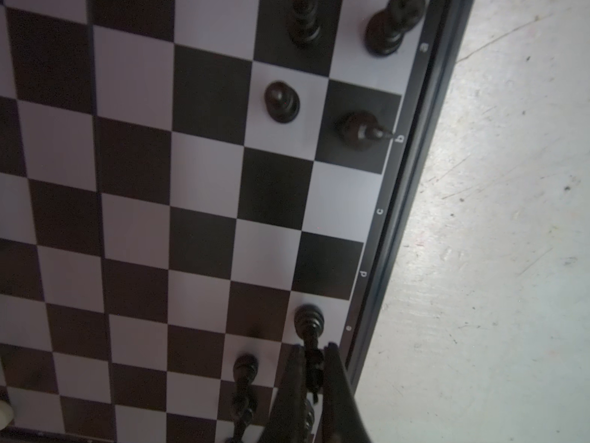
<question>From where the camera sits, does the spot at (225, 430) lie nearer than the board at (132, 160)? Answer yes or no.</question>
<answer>no</answer>
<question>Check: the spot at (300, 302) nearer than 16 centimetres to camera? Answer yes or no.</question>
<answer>yes</answer>
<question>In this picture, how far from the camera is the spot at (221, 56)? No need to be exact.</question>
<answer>I'd estimate 9 centimetres.</answer>
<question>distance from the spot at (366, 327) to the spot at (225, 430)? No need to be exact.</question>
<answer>That's roughly 10 centimetres.</answer>
